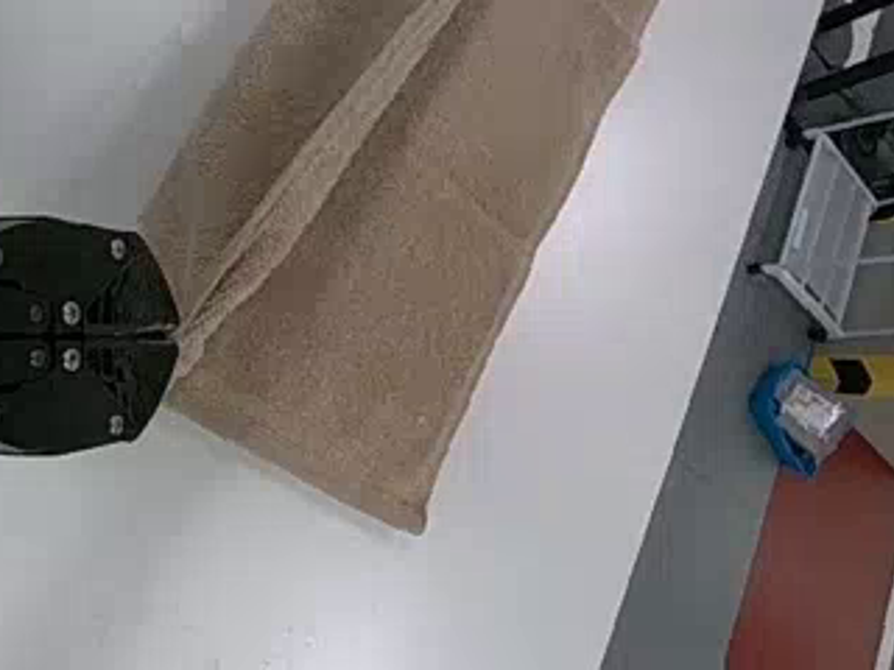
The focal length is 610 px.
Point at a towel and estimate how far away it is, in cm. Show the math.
Pixel: (353, 210)
Edges: (202, 119), (528, 266)
Apparent size = √((528 - 202)² + (266 - 119)²) = 358 px
Actual size ≈ 21.4 cm
Distance = focal length × actual size / apparent size = 610 × 21.4 / 358 = 36.5 cm
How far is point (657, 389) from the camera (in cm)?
44.9
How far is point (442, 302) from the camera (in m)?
0.359
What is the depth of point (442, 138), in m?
0.367
